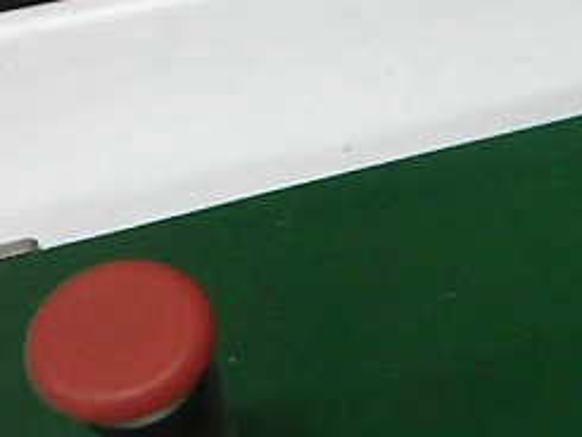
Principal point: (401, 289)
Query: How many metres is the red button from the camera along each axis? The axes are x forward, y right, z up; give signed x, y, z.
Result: (0.234, -0.056, -0.009)
